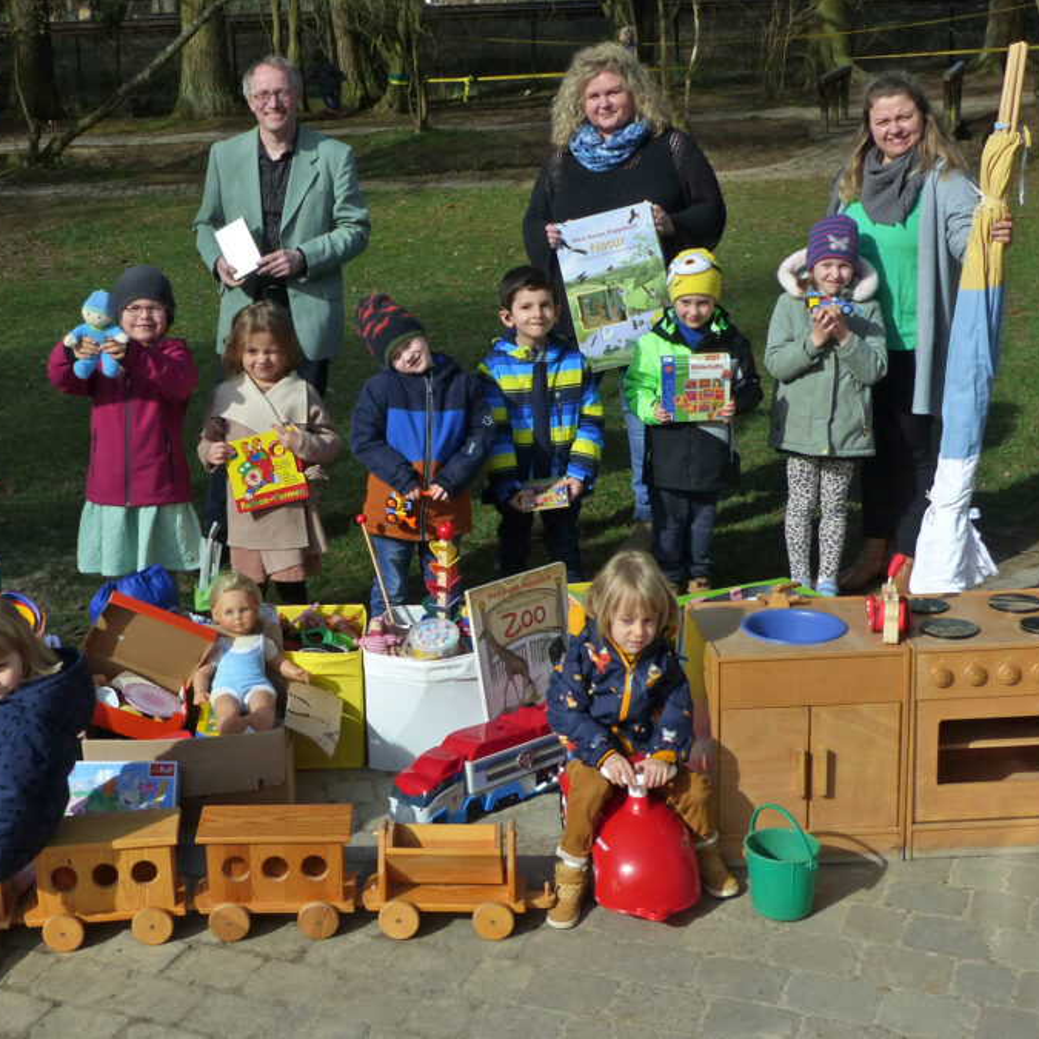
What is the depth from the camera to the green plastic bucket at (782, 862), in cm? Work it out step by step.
Edges: (779, 806), (779, 921)
Physical span across the line of sight ≈ 32.5 cm
Span in the image = 921 - 806 = 115 px
Focal length ≈ 1570 px
Distance = focal length · physical span / span in the image = 1570 · 32.5 / 115 = 443.7 cm
